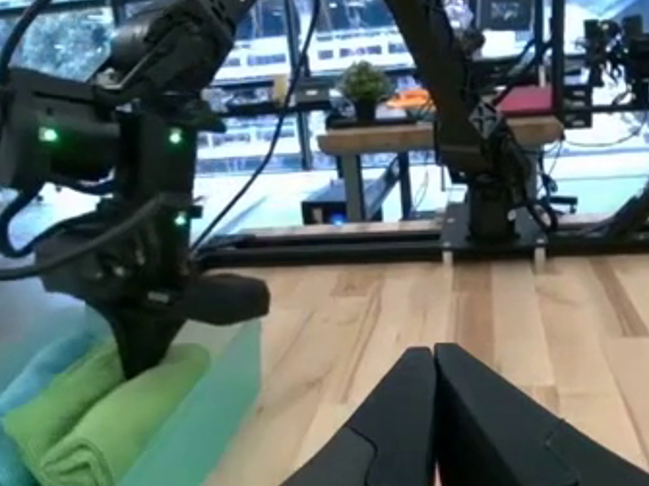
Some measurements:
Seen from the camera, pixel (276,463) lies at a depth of 0.409 metres.
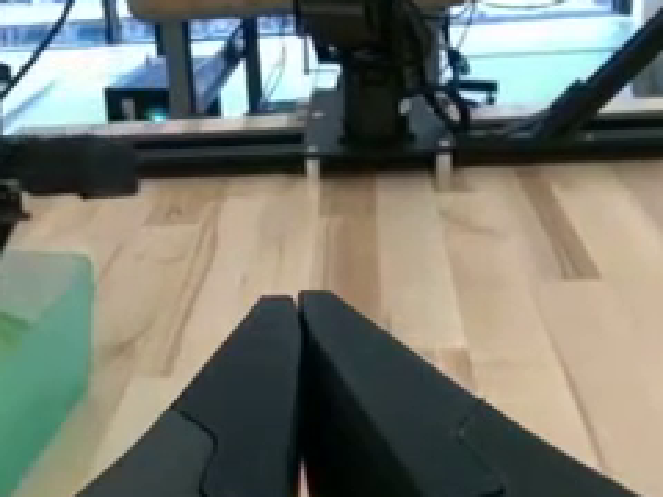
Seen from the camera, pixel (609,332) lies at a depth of 0.509 metres.
